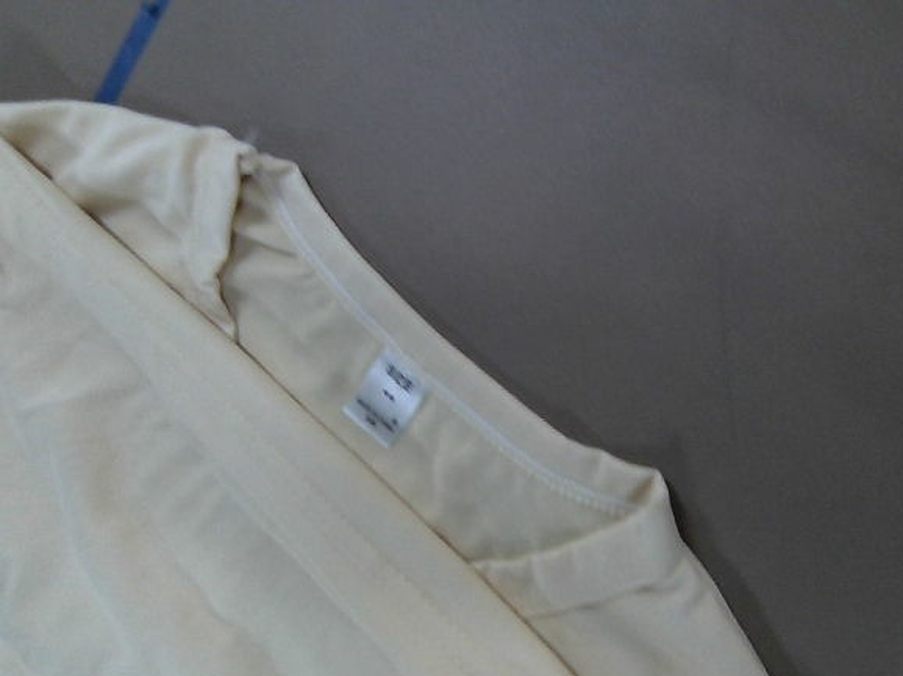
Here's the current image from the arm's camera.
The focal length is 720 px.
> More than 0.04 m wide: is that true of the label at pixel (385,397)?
No.
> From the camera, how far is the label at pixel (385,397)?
0.247 m.
